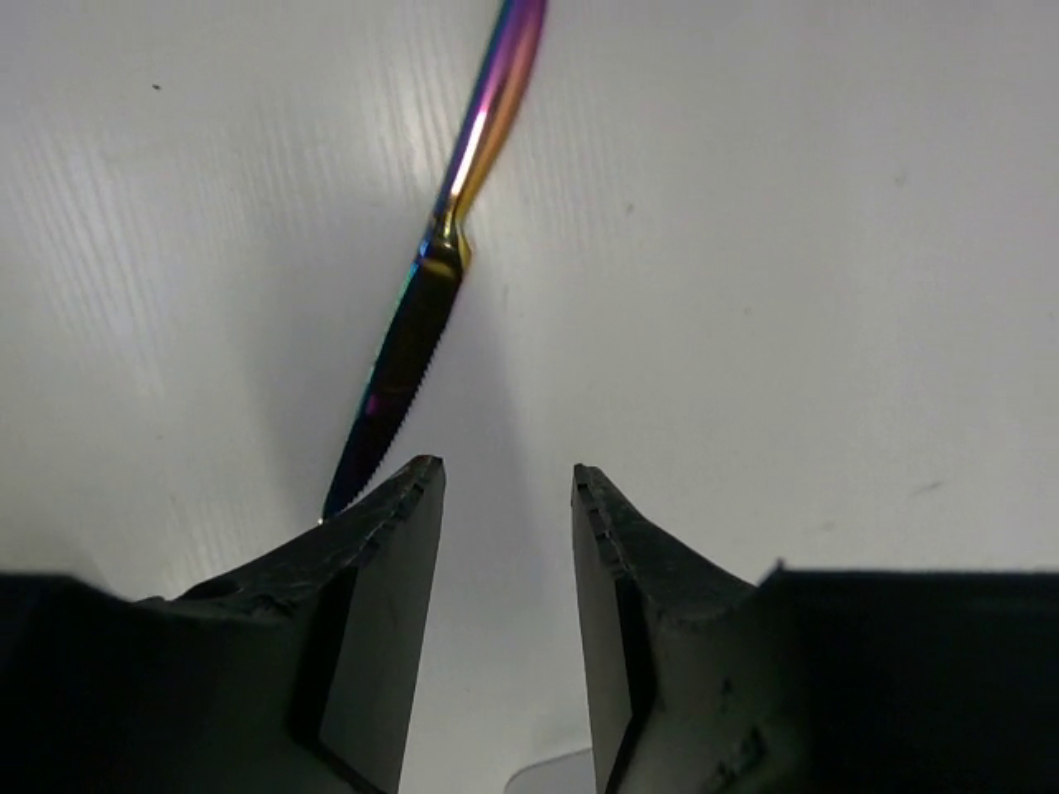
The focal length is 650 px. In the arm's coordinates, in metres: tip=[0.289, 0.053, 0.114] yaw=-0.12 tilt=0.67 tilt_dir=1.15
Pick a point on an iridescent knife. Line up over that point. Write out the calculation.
Iridescent knife: pixel (442, 260)
Spot straight below the gripper: (452, 379)
Error right in the picture ≈ -0.003 m
Error up in the picture ≈ 0.045 m
Picture right, in the arm's axes = (cos(yaw), sin(yaw)) = (cos(-0.12), sin(-0.12)) = (0.993, -0.120)
Picture up, in the arm's axes = (-sin(yaw), cos(yaw)) = (0.120, 0.993)
Move = error right · picture right + error up · picture up = -0.003 · (0.993, -0.120) + 0.045 · (0.120, 0.993) = (0.002, 0.045) m
Target = tip + move = (0.289, 0.053) + (0.002, 0.045) = (0.291, 0.098) m
Length of the move = √(0.002² + 0.045²) = 0.045 m
Lined up already (within 0.02 m)? 0.045 ≥ 0.02, so no
